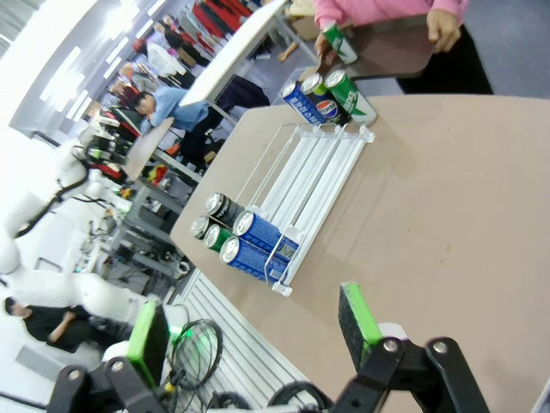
Find out if the surface at (505, 351) is farther than 50 cm from the camera
(Y/N)
N.
How far does the surface at (502, 318) lie from the point of view of this shot, in centimeters?
Approx. 30.6 cm.
Looking at this photo, what's the depth of the surface at (522, 290), in centimeters?
Approx. 29.8 cm.
I'd like the distance from the camera to the surface at (464, 380). (in centimeters)
Approx. 7.3 cm.
camera to the surface at (460, 281) distance pls
(in centimeters)
Approx. 37.0 cm.
Depth reading at the surface at (531, 243), in centimeters?
Approx. 30.6 cm.
Give the depth of the surface at (534, 278) relative to the camera. (in centimeters)
Approx. 29.1 cm.
